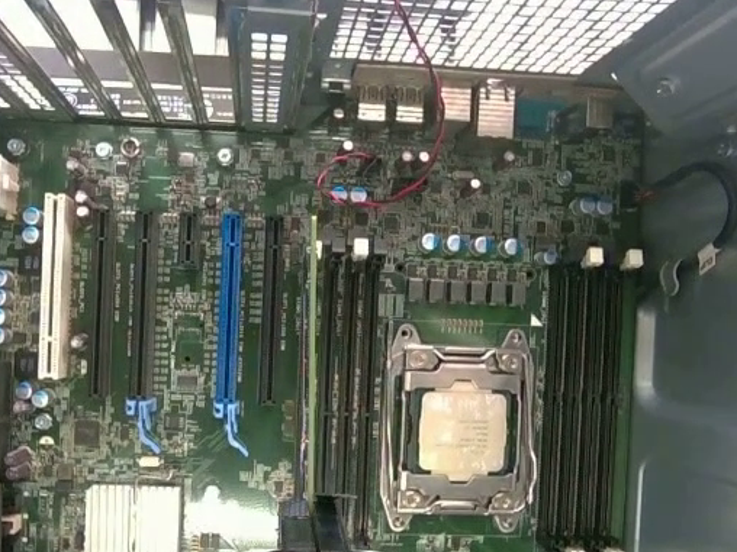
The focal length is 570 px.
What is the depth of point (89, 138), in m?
0.276
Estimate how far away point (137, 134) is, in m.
0.277
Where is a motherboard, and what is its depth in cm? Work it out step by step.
Pixel: (235, 341)
Endpoints: (13, 367), (631, 367)
Span in pixels = 631 - 13 = 618 px
Physical span: about 30.8 cm
Distance from the camera = focal length * physical span / span in pixels = 570 * 30.8 / 618 = 28.4 cm
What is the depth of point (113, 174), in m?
0.276
